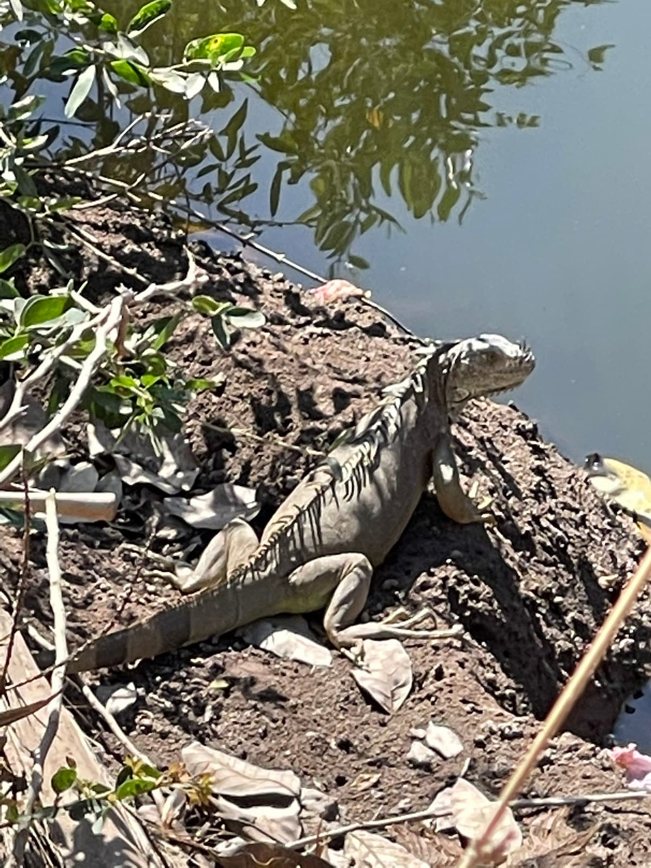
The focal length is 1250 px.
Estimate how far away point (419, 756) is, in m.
2.99
